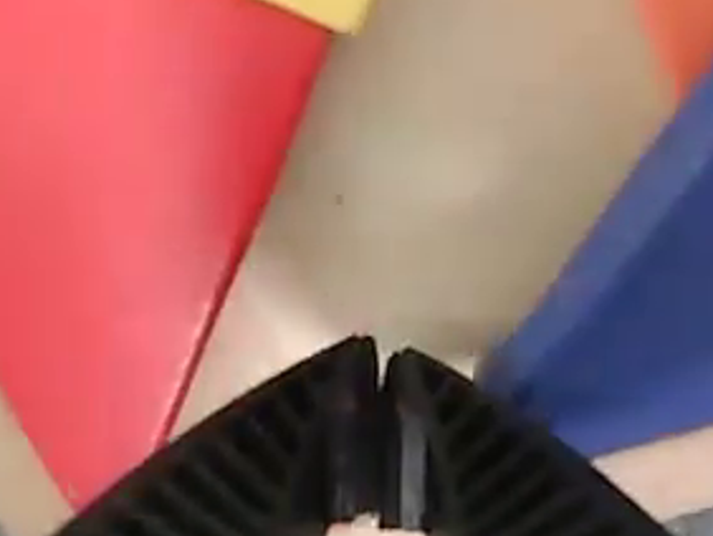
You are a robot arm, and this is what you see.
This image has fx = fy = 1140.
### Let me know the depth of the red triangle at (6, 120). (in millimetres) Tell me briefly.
The distance between the lens and the red triangle at (6, 120) is 110 millimetres.

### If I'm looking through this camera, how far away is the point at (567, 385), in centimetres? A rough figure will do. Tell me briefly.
The point at (567, 385) appears at a camera distance of 11 centimetres.

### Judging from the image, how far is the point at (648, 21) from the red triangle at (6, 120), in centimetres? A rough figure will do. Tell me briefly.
From the point at (648, 21) to the red triangle at (6, 120) it is 6 centimetres.

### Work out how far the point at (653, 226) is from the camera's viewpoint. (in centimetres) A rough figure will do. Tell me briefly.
Relative to the camera, the point at (653, 226) sits at a depth of 10 centimetres.

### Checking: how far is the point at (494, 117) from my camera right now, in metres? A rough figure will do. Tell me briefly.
The point at (494, 117) appears at a camera distance of 0.11 metres.

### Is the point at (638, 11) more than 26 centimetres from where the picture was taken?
no

